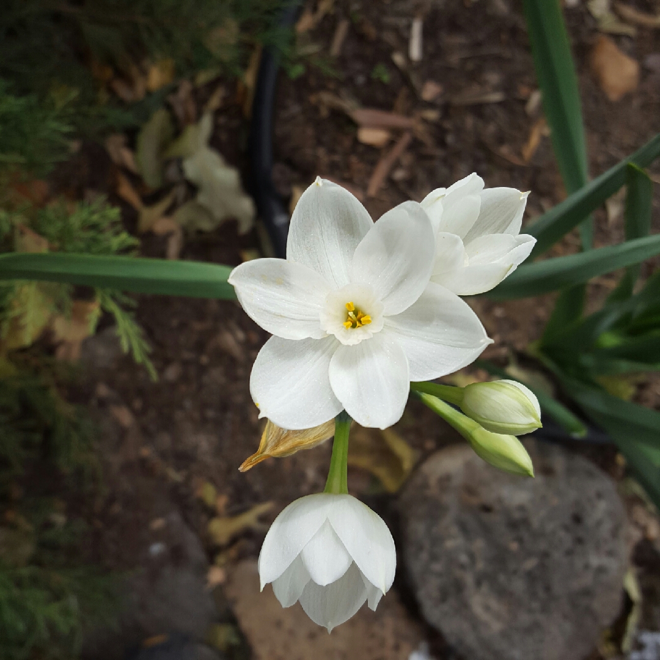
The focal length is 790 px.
the camera and the green flower bud at (484, 439) less than 29 cm apart?

yes

What's the spatial distance between the white daffodil flower at (352, 313) and the dry fallen leaf at (213, 176)? Roughly is fine.

14 cm

i need the depth for the daffodil cluster
Roughly is fine.

12 cm

